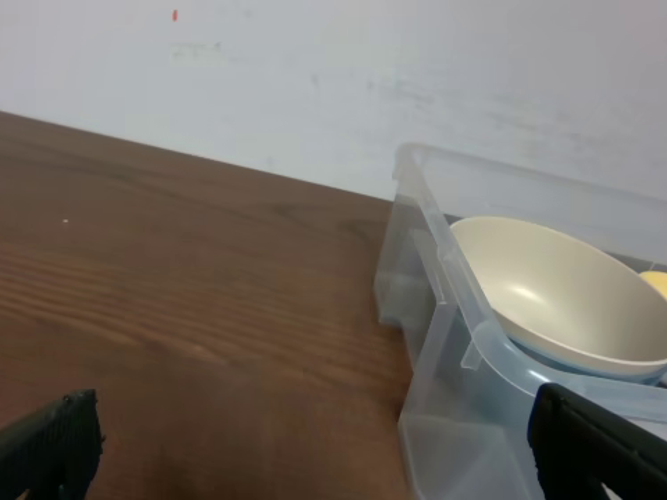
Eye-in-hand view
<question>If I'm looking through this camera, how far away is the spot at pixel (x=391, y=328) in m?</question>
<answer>0.400 m</answer>
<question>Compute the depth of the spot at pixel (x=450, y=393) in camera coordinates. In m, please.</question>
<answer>0.234 m</answer>
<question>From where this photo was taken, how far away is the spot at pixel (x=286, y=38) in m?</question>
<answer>0.534 m</answer>
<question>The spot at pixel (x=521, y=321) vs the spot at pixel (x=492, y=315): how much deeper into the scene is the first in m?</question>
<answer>0.188 m</answer>
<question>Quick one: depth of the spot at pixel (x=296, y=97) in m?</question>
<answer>0.568 m</answer>
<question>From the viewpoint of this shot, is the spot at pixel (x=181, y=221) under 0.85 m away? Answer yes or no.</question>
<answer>yes</answer>
